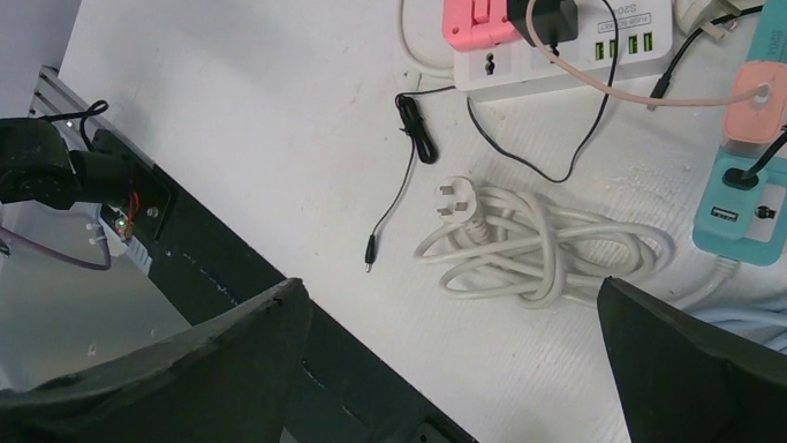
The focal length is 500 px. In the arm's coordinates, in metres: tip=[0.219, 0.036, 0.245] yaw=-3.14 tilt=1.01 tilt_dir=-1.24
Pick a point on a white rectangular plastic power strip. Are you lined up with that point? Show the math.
White rectangular plastic power strip: at (634, 17)
Where the gripper would land, going straight down: (607, 268)
Offset right in the picture ≈ 0.026 m
Offset up in the picture ≈ 0.164 m
Picture right, in the arm's axes = (cos(yaw), sin(yaw)) = (cos(-3.14), sin(-3.14)) = (-1.000, -0.002)
Picture up, in the arm's axes = (-sin(yaw), cos(yaw)) = (0.002, -1.000)
Move = offset right · picture right + offset up · picture up = 0.026 · (-1.000, -0.002) + 0.164 · (0.002, -1.000) = (-0.026, -0.164) m
New position = tip + move = (0.219, 0.036) + (-0.026, -0.164) = (0.193, -0.128) m
Distance to move = √((-0.026)² + (-0.164)²) = 0.166 m
Lined up (within 0.02 m)? 0.166 ≥ 0.02, so no
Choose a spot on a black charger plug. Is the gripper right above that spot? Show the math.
Black charger plug: at (543, 7)
Where the gripper would land, going straight down: (607, 268)
Offset right in the picture ≈ -0.020 m
Offset up in the picture ≈ 0.160 m
Picture right, in the arm's axes = (cos(yaw), sin(yaw)) = (cos(-3.14), sin(-3.14)) = (-1.000, -0.002)
Picture up, in the arm's axes = (-sin(yaw), cos(yaw)) = (0.002, -1.000)
Move = offset right · picture right + offset up · picture up = -0.020 · (-1.000, -0.002) + 0.160 · (0.002, -1.000) = (0.020, -0.160) m
New position = tip + move = (0.219, 0.036) + (0.020, -0.160) = (0.239, -0.124) m
Distance to move = √(0.020² + (-0.160)²) = 0.161 m
Lined up (within 0.02 m)? 0.161 ≥ 0.02, so no
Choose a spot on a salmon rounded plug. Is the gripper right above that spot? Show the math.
Salmon rounded plug: at (757, 98)
Where the gripper would land, going straight down: (607, 268)
Offset right in the picture ≈ 0.090 m
Offset up in the picture ≈ 0.085 m
Picture right, in the arm's axes = (cos(yaw), sin(yaw)) = (cos(-3.14), sin(-3.14)) = (-1.000, -0.002)
Picture up, in the arm's axes = (-sin(yaw), cos(yaw)) = (0.002, -1.000)
Move = offset right · picture right + offset up · picture up = 0.090 · (-1.000, -0.002) + 0.085 · (0.002, -1.000) = (-0.090, -0.085) m
New position = tip + move = (0.219, 0.036) + (-0.090, -0.085) = (0.129, -0.049) m
Distance to move = √((-0.090)² + (-0.085)²) = 0.124 m
Lined up (within 0.02 m)? 0.124 ≥ 0.02, so no
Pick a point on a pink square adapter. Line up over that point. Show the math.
Pink square adapter: at (483, 6)
Where the gripper would land, going straight down: (607, 268)
Offset right in the picture ≈ -0.075 m
Offset up in the picture ≈ 0.188 m
Picture right, in the arm's axes = (cos(yaw), sin(yaw)) = (cos(-3.14), sin(-3.14)) = (-1.000, -0.002)
Picture up, in the arm's axes = (-sin(yaw), cos(yaw)) = (0.002, -1.000)
Move = offset right · picture right + offset up · picture up = -0.075 · (-1.000, -0.002) + 0.188 · (0.002, -1.000) = (0.075, -0.188) m
New position = tip + move = (0.219, 0.036) + (0.075, -0.188) = (0.294, -0.152) m
Distance to move = √(0.075² + (-0.188)²) = 0.202 m
Lined up already (within 0.02 m)? 0.202 ≥ 0.02, so no
